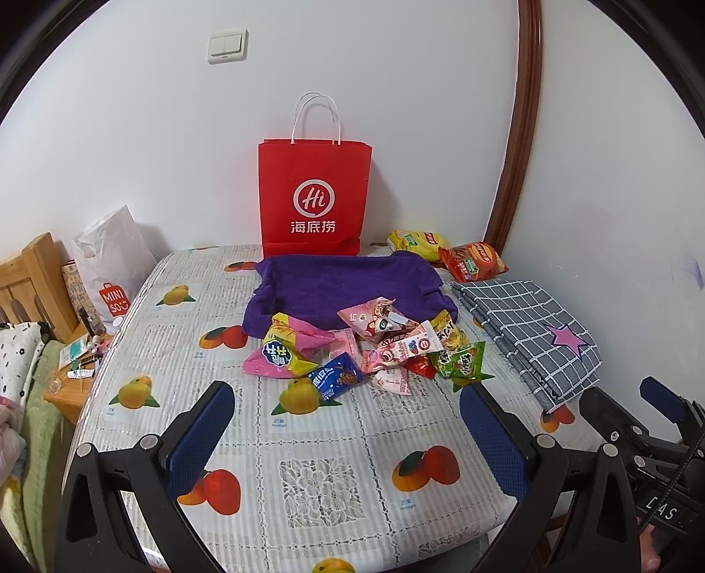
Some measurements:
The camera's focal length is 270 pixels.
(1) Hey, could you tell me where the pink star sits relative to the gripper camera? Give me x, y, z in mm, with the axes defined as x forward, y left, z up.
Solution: 410, -444, -69
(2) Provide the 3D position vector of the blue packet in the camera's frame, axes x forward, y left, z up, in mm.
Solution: 334, 16, -92
